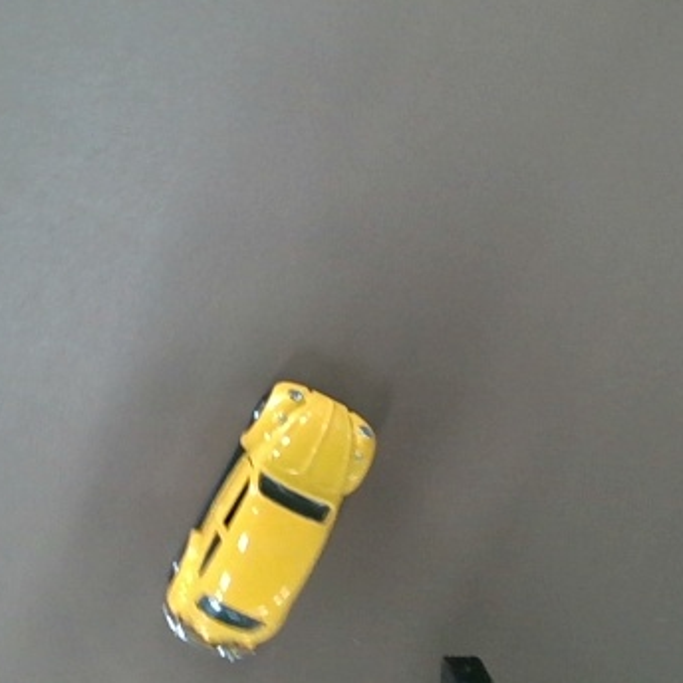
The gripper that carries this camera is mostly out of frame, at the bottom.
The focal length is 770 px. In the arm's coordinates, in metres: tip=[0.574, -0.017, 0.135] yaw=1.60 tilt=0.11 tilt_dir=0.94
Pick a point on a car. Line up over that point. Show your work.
Car: at (271, 525)
Where the gripper would land: (206, 482)
Gap right in the picture: about 0.023 m
Gap up in the picture: about -0.008 m
Picture right, in the arm's axes = (cos(yaw), sin(yaw)) = (cos(1.60), sin(1.60)) = (-0.029, 1.000)
Picture up, in the arm's axes = (-sin(yaw), cos(yaw)) = (-1.000, -0.029)
Move = gap right * picture right + gap up * picture up = 0.023 * (-0.029, 1.000) + (-0.008) * (-1.000, -0.029) = (0.007, 0.023) m
Target = tip + move = (0.574, -0.017) + (0.007, 0.023) = (0.581, 0.006) m
Length of the move = sqrt(0.007^2 + 0.023^2) = 0.024 m
Already lined up (within 0.02 m)? 0.024 >= 0.02, so no
